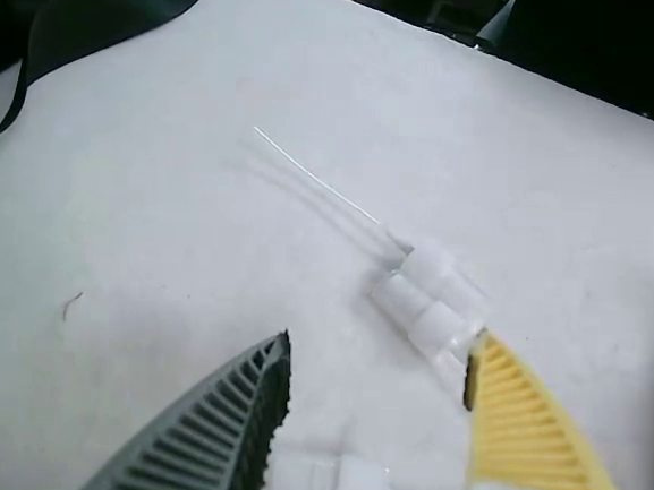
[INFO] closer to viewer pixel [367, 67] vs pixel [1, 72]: pixel [1, 72]
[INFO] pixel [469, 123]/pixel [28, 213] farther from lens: pixel [469, 123]
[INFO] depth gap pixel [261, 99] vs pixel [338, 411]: 11.9 cm
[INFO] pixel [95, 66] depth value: 31.7 cm
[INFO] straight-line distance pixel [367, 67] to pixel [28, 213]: 24.0 cm
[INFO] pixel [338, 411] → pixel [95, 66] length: 25.5 cm
